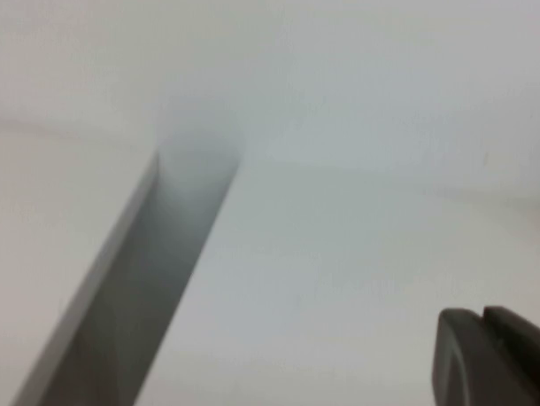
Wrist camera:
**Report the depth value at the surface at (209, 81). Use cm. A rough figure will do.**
It's 61 centimeters away.

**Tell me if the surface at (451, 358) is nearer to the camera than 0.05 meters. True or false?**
False

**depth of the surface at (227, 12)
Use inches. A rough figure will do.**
Close to 22 inches.

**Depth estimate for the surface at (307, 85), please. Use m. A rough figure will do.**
Approximately 0.60 meters.

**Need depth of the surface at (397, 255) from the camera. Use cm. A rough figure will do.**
Its depth is about 53 centimeters.

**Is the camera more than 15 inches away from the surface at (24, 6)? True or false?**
True

